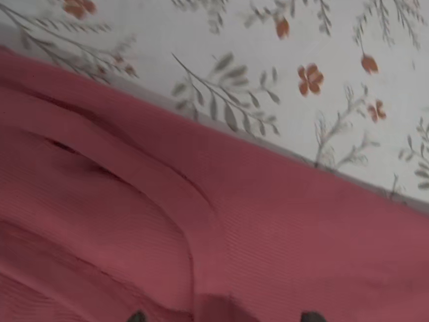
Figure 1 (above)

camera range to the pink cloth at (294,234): 18.3 cm
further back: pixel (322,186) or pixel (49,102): pixel (322,186)
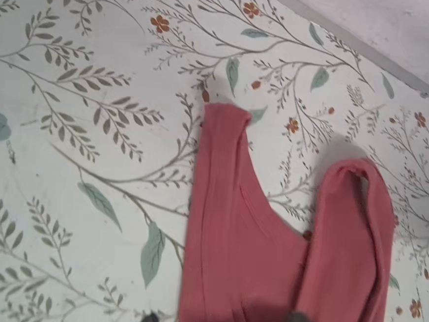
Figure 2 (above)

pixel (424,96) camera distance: 38.6 cm
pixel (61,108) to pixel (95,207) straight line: 6.7 cm
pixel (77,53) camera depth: 23.9 cm
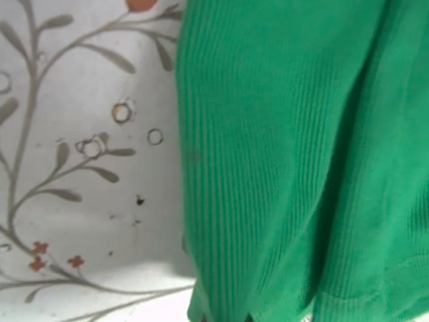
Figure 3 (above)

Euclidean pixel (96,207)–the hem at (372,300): 11.1 cm
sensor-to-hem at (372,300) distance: 13.2 cm
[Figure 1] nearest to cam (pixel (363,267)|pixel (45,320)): pixel (45,320)
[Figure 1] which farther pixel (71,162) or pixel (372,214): pixel (372,214)
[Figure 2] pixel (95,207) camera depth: 22.8 cm
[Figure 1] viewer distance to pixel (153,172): 16.8 cm
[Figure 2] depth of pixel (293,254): 27.9 cm
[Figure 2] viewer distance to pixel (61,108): 22.9 cm
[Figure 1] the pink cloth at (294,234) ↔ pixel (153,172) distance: 8.3 cm
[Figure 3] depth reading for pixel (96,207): 10.1 cm
